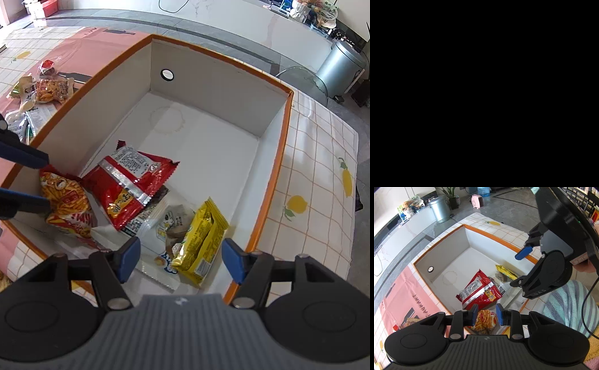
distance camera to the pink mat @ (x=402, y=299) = 0.311 metres.
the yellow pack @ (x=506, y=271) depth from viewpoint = 0.274 metres.
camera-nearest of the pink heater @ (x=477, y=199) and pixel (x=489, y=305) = Pixel (x=489, y=305).
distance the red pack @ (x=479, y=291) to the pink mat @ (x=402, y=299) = 0.329 metres.
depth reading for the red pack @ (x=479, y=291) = 0.245 metres.
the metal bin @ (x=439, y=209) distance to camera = 1.123 metres.
